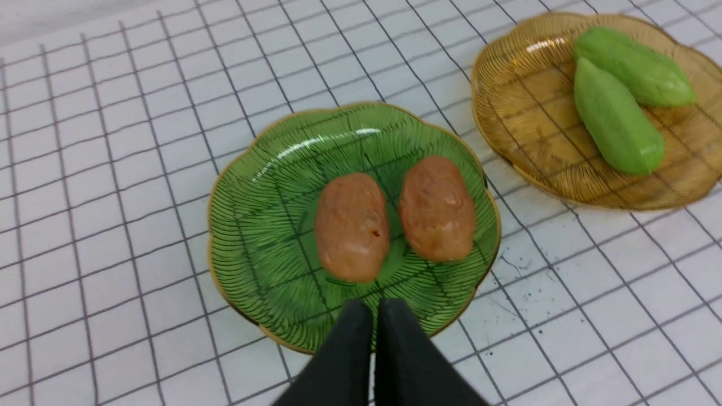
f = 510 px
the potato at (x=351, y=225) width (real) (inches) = 2.4
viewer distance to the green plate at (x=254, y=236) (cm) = 46.0
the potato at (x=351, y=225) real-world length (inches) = 3.5
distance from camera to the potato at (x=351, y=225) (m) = 0.399
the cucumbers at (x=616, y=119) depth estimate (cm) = 47.0
